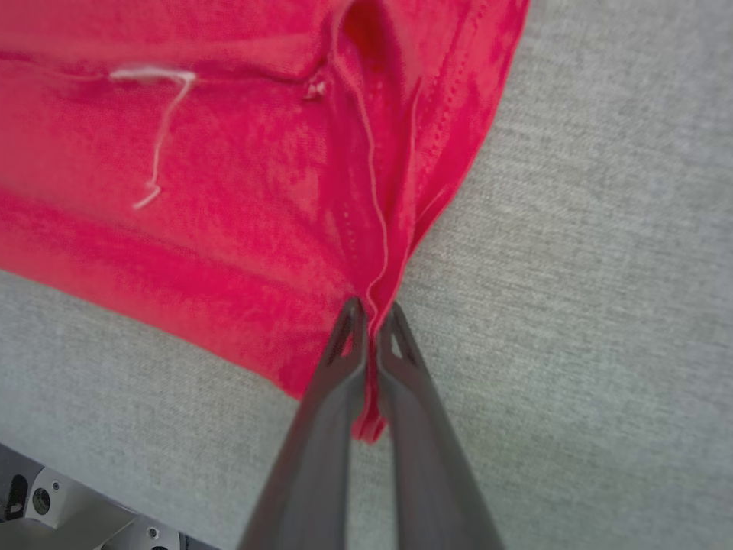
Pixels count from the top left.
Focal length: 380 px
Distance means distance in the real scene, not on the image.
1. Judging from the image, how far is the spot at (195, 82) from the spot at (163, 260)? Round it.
The distance is about 2 inches.
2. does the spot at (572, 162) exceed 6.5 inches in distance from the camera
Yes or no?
No
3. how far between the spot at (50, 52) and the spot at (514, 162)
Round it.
~6 inches
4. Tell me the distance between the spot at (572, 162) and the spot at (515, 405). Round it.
Roughly 3 inches in a straight line.
